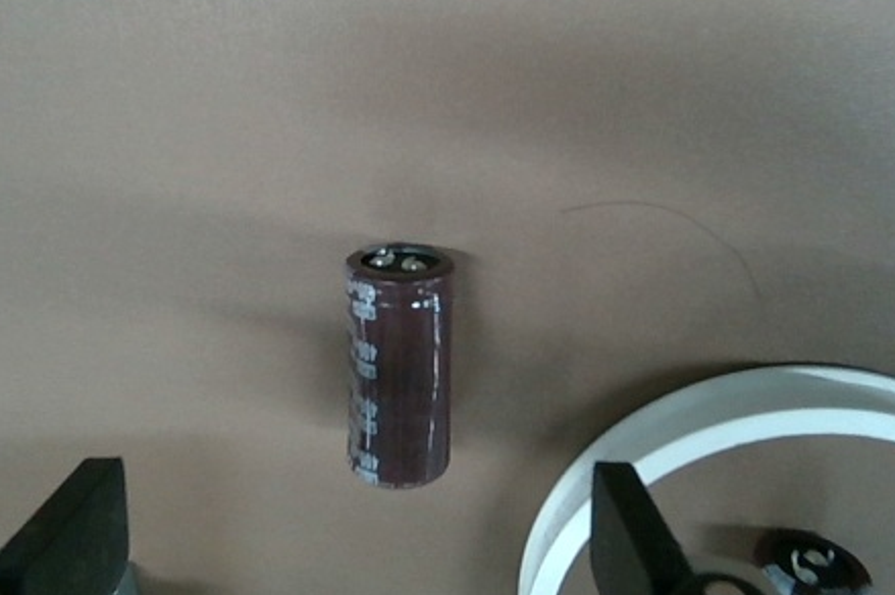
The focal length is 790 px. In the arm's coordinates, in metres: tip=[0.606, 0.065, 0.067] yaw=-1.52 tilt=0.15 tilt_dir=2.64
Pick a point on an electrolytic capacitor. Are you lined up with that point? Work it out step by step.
Electrolytic capacitor: pixel (400, 365)
Going straight down, the gripper lands at: (382, 404)
Error right in the image ≈ 0.005 m
Error up in the image ≈ 0.012 m
Image right, in the arm's axes = (cos(yaw), sin(yaw)) = (cos(-1.52), sin(-1.52)) = (0.051, -0.999)
Image up, in the arm's axes = (-sin(yaw), cos(yaw)) = (0.999, 0.051)
Move = error right × image right + error up × image up = 0.005 × (0.051, -0.999) + 0.012 × (0.999, 0.051) = (0.012, -0.004) m
Goal = tip + move = (0.606, 0.065) + (0.012, -0.004) = (0.618, 0.061) m
Distance to move = √(0.012² + (-0.004)²) = 0.013 m
Lined up (within 0.02 m)? 0.013 < 0.02, so yes
